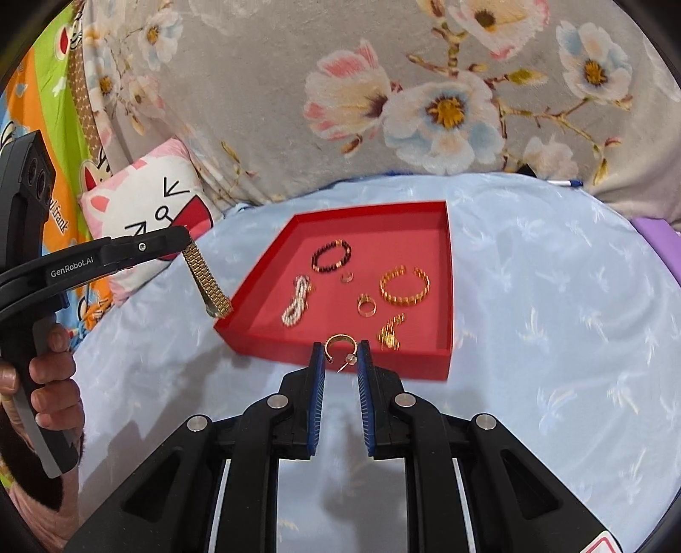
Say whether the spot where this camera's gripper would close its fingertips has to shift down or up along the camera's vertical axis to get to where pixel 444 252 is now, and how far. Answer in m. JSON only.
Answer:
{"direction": "up", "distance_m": 0.082}

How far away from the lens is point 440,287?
0.944 ft

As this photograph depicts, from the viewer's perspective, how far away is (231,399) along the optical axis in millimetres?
245

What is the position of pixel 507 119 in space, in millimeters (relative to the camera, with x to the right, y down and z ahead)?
(286, -289, 321)

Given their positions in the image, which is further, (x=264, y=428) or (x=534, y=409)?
(x=534, y=409)

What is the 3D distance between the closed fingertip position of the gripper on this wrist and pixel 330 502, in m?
0.132

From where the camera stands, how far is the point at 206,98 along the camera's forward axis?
0.415 m

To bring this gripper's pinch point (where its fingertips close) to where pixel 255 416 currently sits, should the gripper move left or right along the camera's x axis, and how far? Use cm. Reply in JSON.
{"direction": "left", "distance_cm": 2.6}

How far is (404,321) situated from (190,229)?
1.804 ft

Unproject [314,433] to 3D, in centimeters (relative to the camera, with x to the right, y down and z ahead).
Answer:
(-0.8, 4.3, 6.8)

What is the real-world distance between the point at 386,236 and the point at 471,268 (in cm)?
14.1

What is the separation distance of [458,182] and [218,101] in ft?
1.707

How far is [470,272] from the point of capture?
28.9 cm

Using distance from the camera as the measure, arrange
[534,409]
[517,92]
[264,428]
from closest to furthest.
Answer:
[264,428] < [534,409] < [517,92]

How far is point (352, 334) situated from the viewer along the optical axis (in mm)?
275

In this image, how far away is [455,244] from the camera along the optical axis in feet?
1.064

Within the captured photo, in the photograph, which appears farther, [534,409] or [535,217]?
[535,217]

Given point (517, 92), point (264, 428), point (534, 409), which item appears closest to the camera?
point (264, 428)

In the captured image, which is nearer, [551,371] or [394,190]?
[551,371]

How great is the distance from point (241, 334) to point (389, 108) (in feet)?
1.406

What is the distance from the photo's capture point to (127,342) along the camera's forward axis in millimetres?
367

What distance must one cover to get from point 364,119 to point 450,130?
159 mm

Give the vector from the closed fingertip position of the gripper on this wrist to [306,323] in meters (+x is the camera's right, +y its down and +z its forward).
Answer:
(-0.043, 0.007, 0.175)

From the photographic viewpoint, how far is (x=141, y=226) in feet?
1.573

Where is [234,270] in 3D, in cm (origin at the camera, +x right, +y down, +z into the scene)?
(-19.1, -2.8, 44.3)

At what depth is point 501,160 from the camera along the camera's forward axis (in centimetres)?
39.6

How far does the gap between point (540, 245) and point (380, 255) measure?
0.232m
